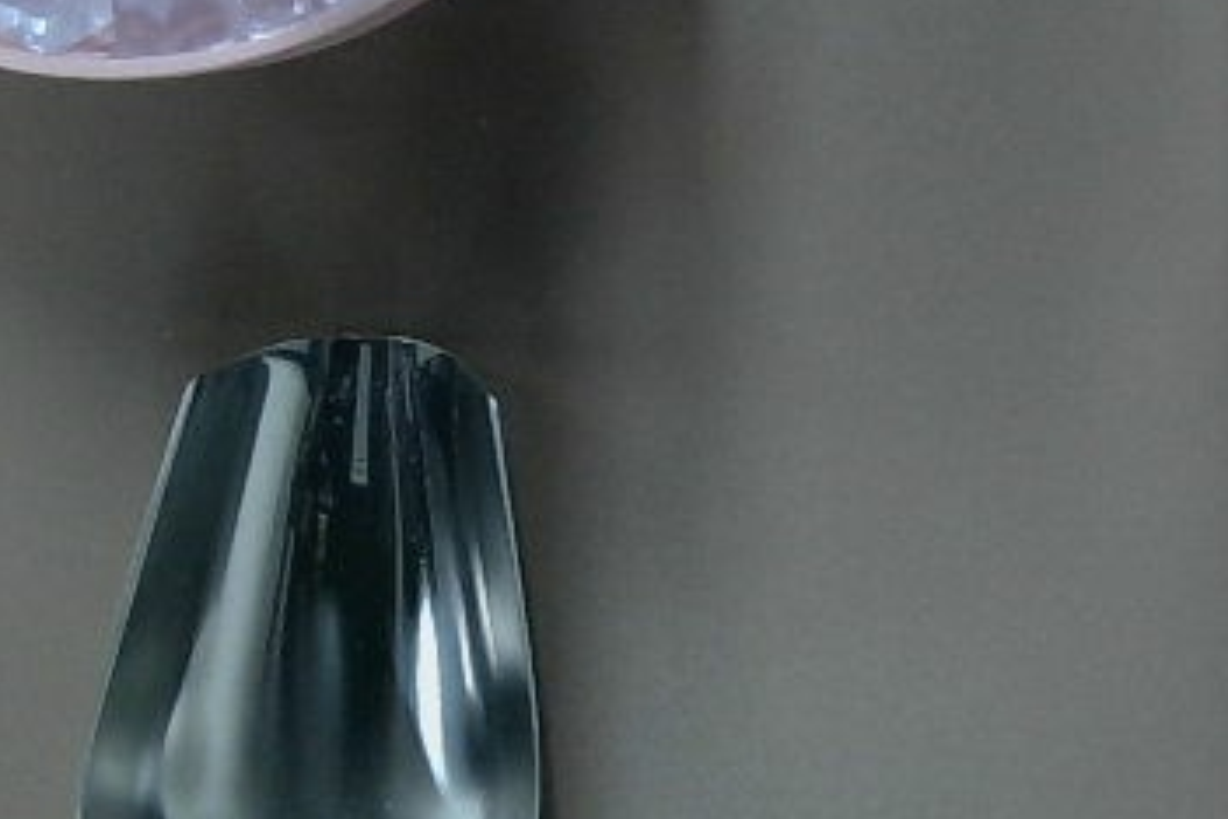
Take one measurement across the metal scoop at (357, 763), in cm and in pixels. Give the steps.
Actual span: about 9.5 cm
Opposite edges: (89, 763), (537, 763)
Span in pixels = 537 - 89 = 448 px
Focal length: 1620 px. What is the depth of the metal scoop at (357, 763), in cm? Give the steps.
Depth = focal length * actual span / span in pixels = 1620 * 9.5 / 448 = 34.4 cm
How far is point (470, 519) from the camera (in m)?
0.361
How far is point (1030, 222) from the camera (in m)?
0.364
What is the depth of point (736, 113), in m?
0.370
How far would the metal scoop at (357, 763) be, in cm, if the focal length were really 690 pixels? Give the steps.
Depth = focal length * actual span / span in pixels = 690 * 9.5 / 448 = 14.6 cm
